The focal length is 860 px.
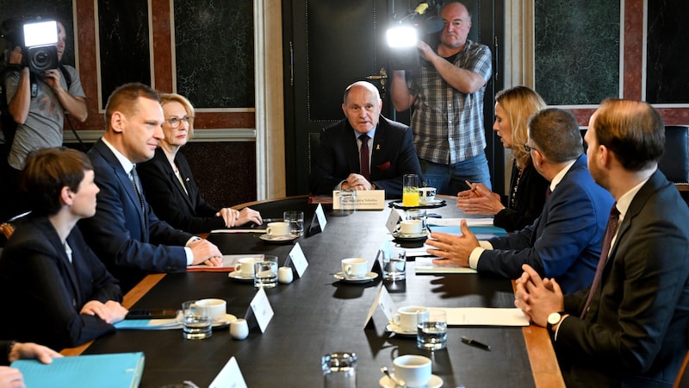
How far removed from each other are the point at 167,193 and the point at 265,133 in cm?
299

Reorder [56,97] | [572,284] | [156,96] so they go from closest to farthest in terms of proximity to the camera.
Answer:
1. [572,284]
2. [156,96]
3. [56,97]

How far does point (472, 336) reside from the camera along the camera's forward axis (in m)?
2.09

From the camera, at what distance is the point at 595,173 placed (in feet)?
7.66

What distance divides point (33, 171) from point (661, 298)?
169 cm

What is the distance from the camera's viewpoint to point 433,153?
609 cm

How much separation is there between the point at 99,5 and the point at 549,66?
3655 mm

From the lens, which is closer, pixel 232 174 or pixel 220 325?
pixel 220 325

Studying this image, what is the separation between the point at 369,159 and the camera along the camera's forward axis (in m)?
5.21

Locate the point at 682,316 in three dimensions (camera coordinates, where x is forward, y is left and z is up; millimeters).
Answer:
(2191, -863, -313)

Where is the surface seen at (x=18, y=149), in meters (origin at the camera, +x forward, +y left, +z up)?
(6.31, 2.40, 0.33)

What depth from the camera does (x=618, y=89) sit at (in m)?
6.60

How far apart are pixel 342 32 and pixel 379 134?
1859 mm

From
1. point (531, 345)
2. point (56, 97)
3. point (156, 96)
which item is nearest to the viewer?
point (531, 345)

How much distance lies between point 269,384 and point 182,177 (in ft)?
8.99

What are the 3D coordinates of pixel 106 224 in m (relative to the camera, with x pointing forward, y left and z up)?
(3.07, 0.85, -0.11)

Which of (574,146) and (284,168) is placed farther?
(284,168)

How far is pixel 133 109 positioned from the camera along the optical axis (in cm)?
338

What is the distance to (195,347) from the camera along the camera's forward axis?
2.03m

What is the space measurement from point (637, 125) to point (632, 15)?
4.68m

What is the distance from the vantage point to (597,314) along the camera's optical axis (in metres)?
2.30

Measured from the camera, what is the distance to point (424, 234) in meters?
3.52

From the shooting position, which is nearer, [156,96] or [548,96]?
[156,96]
